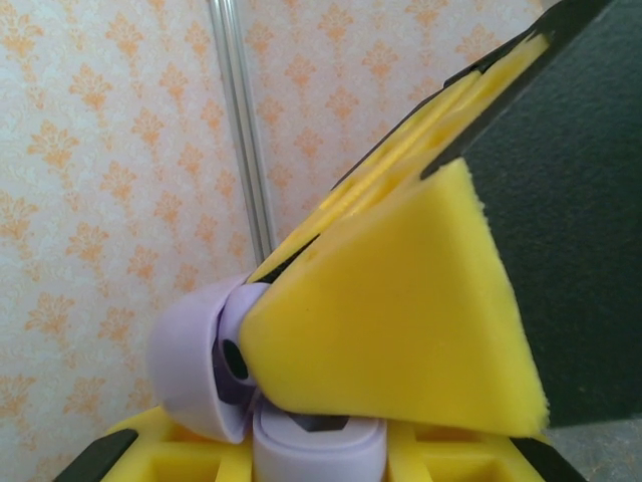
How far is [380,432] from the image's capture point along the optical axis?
56mm

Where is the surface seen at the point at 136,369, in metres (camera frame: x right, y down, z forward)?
(-0.269, 0.190, 0.588)

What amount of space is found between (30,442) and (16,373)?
3.49 inches

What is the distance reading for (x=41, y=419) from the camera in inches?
18.42

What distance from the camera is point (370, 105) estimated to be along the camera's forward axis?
64.6 centimetres

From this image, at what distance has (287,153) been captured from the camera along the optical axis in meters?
0.743

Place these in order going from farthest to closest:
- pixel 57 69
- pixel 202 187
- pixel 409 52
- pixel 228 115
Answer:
pixel 228 115 → pixel 202 187 → pixel 409 52 → pixel 57 69

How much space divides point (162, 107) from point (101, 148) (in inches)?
4.80

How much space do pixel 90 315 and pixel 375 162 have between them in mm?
543

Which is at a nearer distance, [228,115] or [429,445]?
[429,445]

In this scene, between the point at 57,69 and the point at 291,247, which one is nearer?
the point at 291,247

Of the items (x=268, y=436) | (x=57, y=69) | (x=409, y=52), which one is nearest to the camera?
(x=268, y=436)

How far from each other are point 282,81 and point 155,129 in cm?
23.8

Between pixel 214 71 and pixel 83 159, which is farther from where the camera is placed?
pixel 214 71

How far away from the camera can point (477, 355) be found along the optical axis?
0.149 feet

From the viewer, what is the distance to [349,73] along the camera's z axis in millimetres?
641

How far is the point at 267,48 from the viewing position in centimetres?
68.2

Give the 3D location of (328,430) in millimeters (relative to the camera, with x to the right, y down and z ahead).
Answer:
(2, 27, 56)

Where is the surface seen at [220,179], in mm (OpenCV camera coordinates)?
(-176, -115, 723)

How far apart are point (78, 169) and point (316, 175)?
1.272 feet

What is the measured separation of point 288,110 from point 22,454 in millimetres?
617

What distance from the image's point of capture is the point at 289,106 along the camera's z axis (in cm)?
70.5

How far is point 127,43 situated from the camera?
21.07 inches
